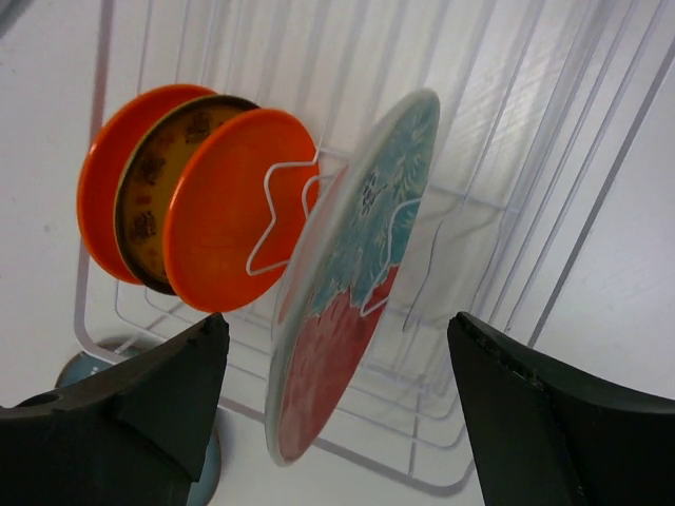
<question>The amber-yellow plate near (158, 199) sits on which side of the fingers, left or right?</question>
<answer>left</answer>
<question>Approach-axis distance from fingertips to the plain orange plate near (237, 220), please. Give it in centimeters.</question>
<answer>12 centimeters</answer>
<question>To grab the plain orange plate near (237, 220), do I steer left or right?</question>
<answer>left</answer>
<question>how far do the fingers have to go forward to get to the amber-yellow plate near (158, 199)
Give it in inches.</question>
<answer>4 inches</answer>
